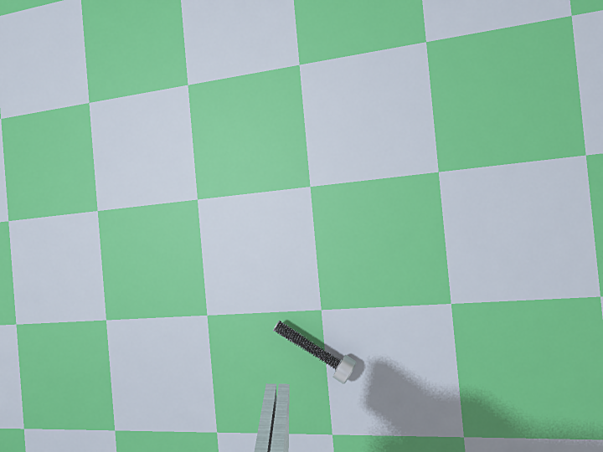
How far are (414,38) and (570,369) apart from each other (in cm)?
15.5

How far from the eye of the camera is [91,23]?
0.764 feet

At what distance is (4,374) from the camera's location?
0.25m

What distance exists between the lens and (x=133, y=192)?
8.93 inches

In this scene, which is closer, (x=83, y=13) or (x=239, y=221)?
(x=239, y=221)

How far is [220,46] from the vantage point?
0.22 m

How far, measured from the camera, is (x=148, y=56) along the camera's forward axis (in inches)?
8.86

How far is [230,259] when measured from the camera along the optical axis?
0.21 m

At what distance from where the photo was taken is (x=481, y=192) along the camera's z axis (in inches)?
7.41

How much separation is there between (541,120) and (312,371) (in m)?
0.15

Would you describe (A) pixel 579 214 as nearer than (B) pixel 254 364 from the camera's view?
Yes

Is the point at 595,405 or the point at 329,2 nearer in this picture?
the point at 595,405

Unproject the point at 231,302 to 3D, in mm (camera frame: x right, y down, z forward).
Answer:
(-34, 37, 214)

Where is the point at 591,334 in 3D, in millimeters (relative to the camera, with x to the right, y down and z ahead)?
(117, 44, 178)

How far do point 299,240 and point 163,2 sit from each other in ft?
0.46

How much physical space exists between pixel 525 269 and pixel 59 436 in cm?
24.9

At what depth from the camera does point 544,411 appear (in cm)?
18.2

